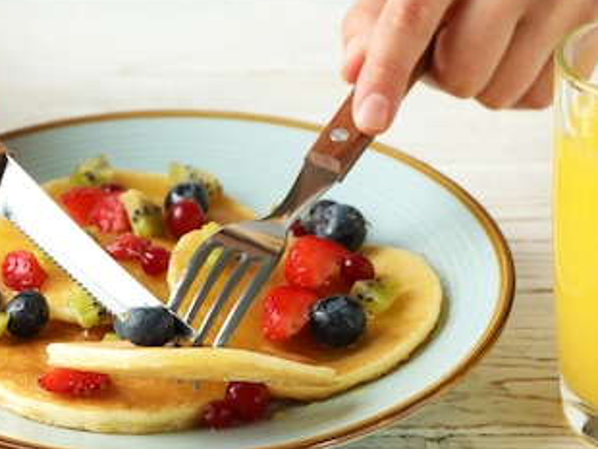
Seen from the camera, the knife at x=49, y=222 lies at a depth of 31.0 in.
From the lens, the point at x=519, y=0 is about 33.5 in away.
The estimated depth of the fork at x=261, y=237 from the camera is 30.5 in.
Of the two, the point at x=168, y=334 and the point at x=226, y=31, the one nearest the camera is the point at x=168, y=334.
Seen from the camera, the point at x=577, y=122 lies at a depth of 27.8 in.
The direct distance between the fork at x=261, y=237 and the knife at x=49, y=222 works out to 3.1 in.
